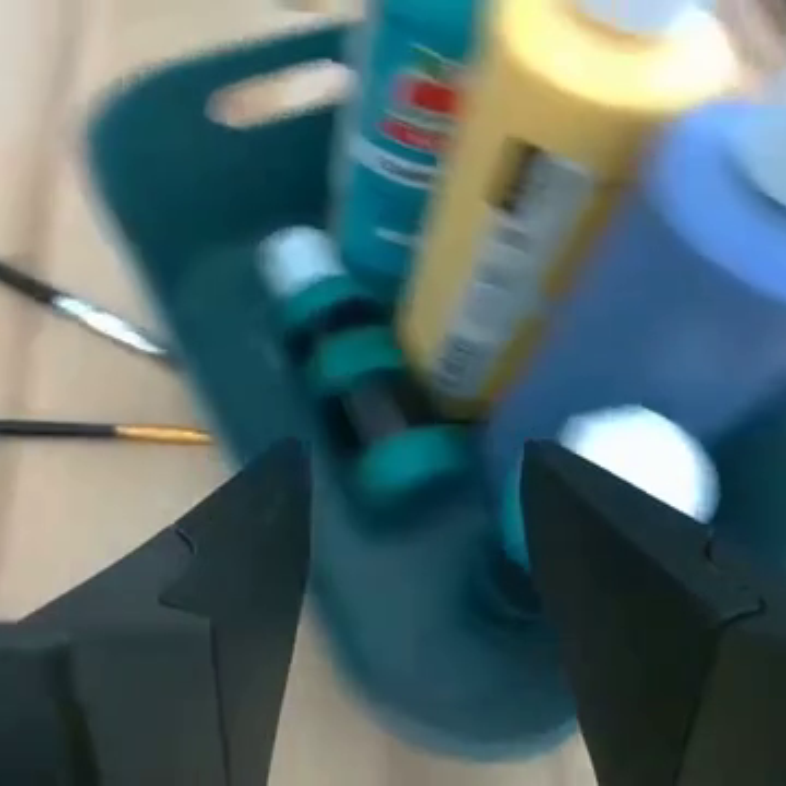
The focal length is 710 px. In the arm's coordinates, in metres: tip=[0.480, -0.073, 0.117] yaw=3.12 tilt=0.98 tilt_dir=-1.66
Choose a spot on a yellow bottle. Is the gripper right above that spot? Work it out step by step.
Yellow bottle: pixel (597, 66)
Going straight down, the gripper lands at: (352, 697)
Gap right in the picture ~ 0.031 m
Gap up in the picture ~ 0.082 m
Picture right, in the arm's axes = (cos(yaw), sin(yaw)) = (cos(3.12), sin(3.12)) = (-1.000, 0.022)
Picture up, in the arm's axes = (-sin(yaw), cos(yaw)) = (-0.022, -1.000)
Move = gap right * picture right + gap up * picture up = 0.031 * (-1.000, 0.022) + 0.082 * (-0.022, -1.000) = (-0.033, -0.081) m
Goal = tip + move = (0.480, -0.073) + (-0.033, -0.081) = (0.447, -0.154) m
Length of the move = sqrt((-0.033)**2 + (-0.081)**2) = 0.087 m
Lined up (within 0.02 m)? 0.087 >= 0.02, so no
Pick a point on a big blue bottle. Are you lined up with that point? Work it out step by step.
Big blue bottle: pixel (763, 247)
Going straight down, the gripper lands at: (352, 697)
Gap right in the picture ~ 0.051 m
Gap up in the picture ~ 0.037 m
Picture right, in the arm's axes = (cos(yaw), sin(yaw)) = (cos(3.12), sin(3.12)) = (-1.000, 0.022)
Picture up, in the arm's axes = (-sin(yaw), cos(yaw)) = (-0.022, -1.000)
Move = gap right * picture right + gap up * picture up = 0.051 * (-1.000, 0.022) + 0.037 * (-0.022, -1.000) = (-0.052, -0.036) m
Goal = tip + move = (0.480, -0.073) + (-0.052, -0.036) = (0.428, -0.109) m
Length of the move = sqrt((-0.052)**2 + (-0.036)**2) = 0.063 m
Lined up (within 0.02 m)? 0.063 >= 0.02, so no
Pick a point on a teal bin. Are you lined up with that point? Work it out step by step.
Teal bin: pixel (204, 184)
Going straight down, the gripper lands at: (352, 697)
Gap right in the picture ~ -0.058 m
Gap up in the picture ~ 0.153 m
Picture right, in the arm's axes = (cos(yaw), sin(yaw)) = (cos(3.12), sin(3.12)) = (-1.000, 0.022)
Picture up, in the arm's axes = (-sin(yaw), cos(yaw)) = (-0.022, -1.000)
Move = gap right * picture right + gap up * picture up = -0.058 * (-1.000, 0.022) + 0.153 * (-0.022, -1.000) = (0.055, -0.154) m
Goal = tip + move = (0.480, -0.073) + (0.055, -0.154) = (0.535, -0.227) m
Length of the move = sqrt(0.055**2 + (-0.154)**2) = 0.164 m
Lined up (within 0.02 m)? 0.164 >= 0.02, so no
